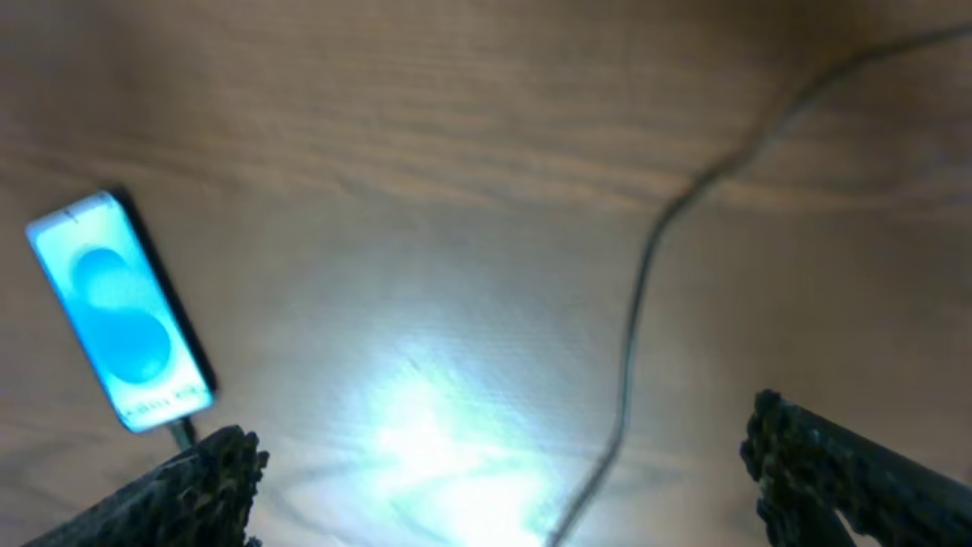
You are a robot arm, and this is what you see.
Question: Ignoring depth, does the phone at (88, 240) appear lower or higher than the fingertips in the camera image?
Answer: Higher.

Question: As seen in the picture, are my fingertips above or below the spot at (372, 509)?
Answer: Above.

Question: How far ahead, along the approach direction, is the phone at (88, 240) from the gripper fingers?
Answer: 23.5 centimetres.

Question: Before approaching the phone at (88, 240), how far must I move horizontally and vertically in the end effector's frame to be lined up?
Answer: Left: 26.7 centimetres; down: 4.7 centimetres.

